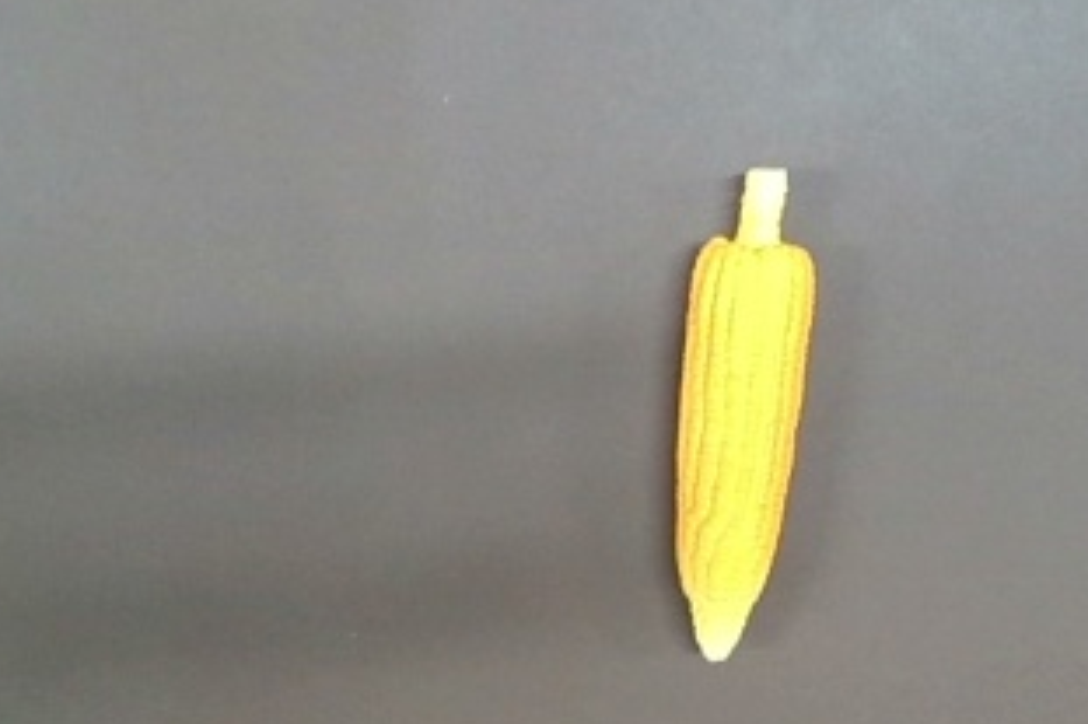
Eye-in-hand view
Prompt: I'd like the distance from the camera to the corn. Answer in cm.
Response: roughly 55.2 centimeters

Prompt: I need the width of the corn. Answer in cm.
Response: roughly 5.1 centimeters

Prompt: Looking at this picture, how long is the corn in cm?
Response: roughly 20.8 centimeters

